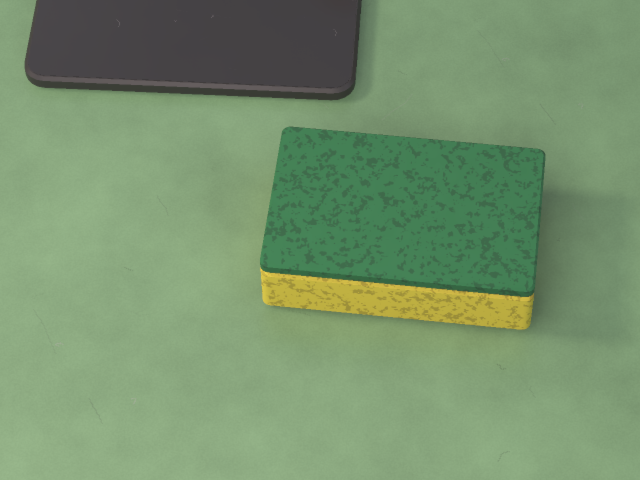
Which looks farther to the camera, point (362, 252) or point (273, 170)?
point (273, 170)

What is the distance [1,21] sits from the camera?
3.237 feet

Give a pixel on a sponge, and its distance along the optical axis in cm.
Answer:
(403, 227), 87.6 cm

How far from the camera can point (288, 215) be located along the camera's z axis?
0.88 m

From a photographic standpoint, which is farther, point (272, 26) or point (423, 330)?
point (272, 26)

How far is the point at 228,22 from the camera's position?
97.3 centimetres

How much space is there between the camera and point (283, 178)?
89.1 centimetres

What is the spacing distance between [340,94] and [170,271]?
0.391 feet

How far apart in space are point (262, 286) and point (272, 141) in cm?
8.9

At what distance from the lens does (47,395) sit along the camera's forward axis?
34.21 inches

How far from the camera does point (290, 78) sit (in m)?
0.95

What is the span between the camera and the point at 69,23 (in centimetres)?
97.4

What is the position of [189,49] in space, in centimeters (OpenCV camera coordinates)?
(-6.0, -8.8, 96.4)

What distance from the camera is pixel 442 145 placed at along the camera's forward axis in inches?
35.44

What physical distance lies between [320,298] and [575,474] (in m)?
0.13

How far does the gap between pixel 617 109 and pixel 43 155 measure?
261 mm

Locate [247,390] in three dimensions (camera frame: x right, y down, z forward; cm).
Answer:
(-3.0, 6.3, 86.9)

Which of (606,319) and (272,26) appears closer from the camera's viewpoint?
(606,319)
